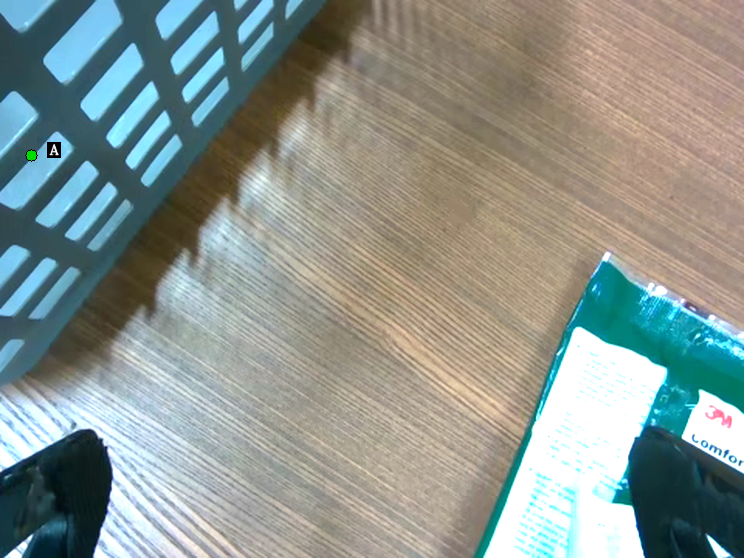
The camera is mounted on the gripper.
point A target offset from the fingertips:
10.3 centimetres to the left, then 3.9 centimetres up, then 8.1 centimetres forward
